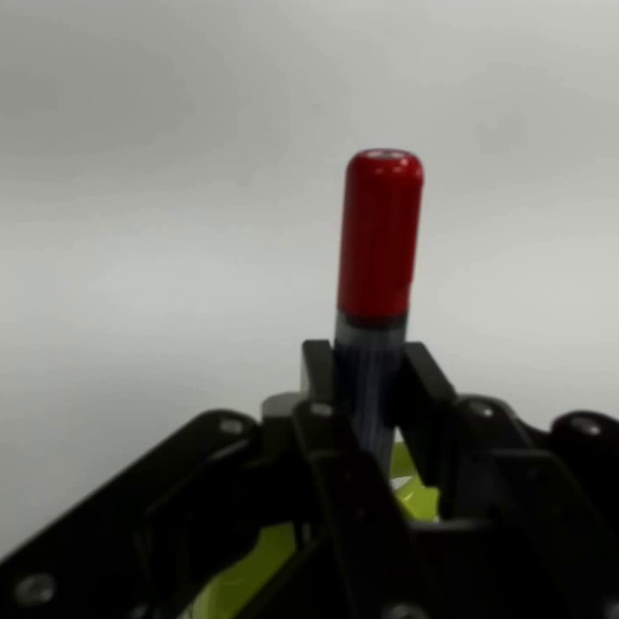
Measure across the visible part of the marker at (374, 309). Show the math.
Real span: about 1.6 cm
Edges: (337, 306), (407, 313)
Span in the image = sqrt((407 - 337)^2 + (313 - 306)^2) = 70 px
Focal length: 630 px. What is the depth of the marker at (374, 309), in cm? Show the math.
Depth = focal length * real span / span in the image = 630 * 1.6 / 70 = 14.4 cm
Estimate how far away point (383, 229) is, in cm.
14.1
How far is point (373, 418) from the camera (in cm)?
15.7
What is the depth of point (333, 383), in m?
0.144
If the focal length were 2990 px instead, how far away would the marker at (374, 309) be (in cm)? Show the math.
Depth = focal length * real span / span in the image = 2990 * 1.6 / 70 = 68.3 cm
